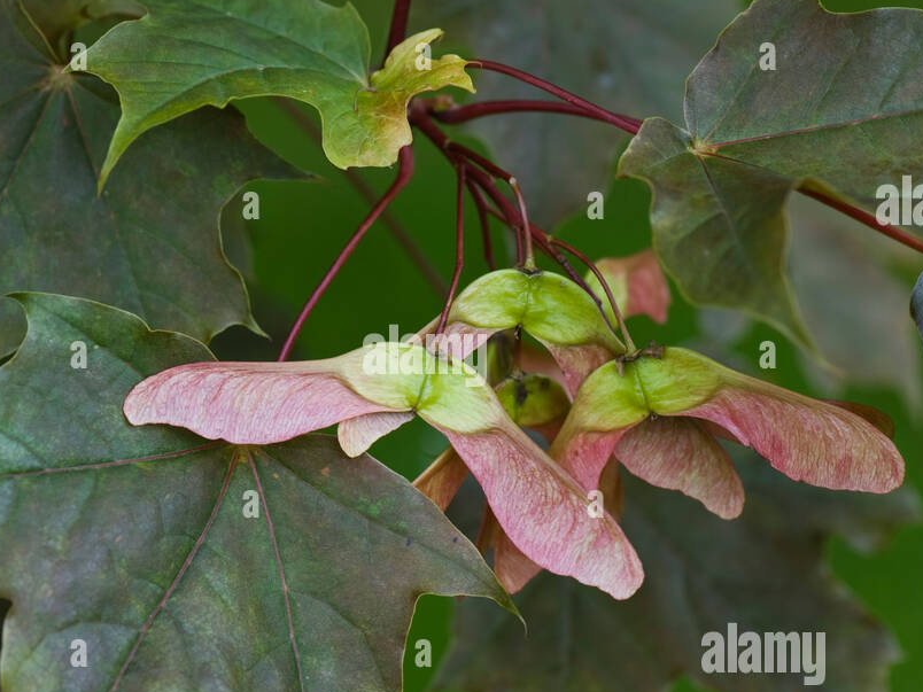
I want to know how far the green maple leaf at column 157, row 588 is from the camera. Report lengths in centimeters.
27.6 centimetres

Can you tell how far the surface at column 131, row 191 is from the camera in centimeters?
30.9 centimetres

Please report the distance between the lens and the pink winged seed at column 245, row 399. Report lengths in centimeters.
27.4 centimetres

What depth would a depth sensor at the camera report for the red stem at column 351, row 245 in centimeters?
30.1 centimetres

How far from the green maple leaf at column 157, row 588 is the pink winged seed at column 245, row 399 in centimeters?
3.0 centimetres

